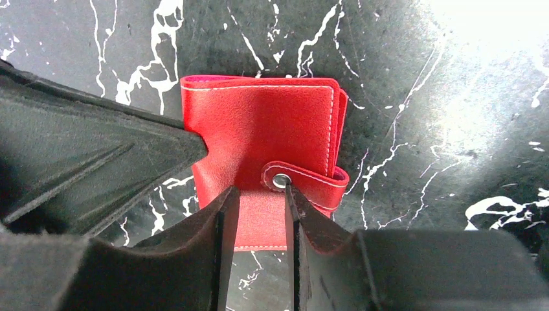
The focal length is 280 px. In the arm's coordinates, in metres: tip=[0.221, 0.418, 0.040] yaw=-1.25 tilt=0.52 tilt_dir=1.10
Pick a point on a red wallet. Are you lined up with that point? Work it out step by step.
Red wallet: pixel (265, 121)
Spot straight below the gripper: (260, 191)
Offset right in the image ≈ 0.002 m
Offset up in the image ≈ 0.039 m
Image right, in the arm's axes = (cos(yaw), sin(yaw)) = (cos(-1.25), sin(-1.25)) = (0.315, -0.949)
Image up, in the arm's axes = (-sin(yaw), cos(yaw)) = (0.949, 0.315)
Move = offset right · image right + offset up · image up = 0.002 · (0.315, -0.949) + 0.039 · (0.949, 0.315) = (0.038, 0.010) m
New position = tip + move = (0.221, 0.418) + (0.038, 0.010) = (0.259, 0.428) m
Length of the move = √(0.038² + 0.010²) = 0.039 m
Lined up (within 0.02 m)? 0.039 ≥ 0.02, so no
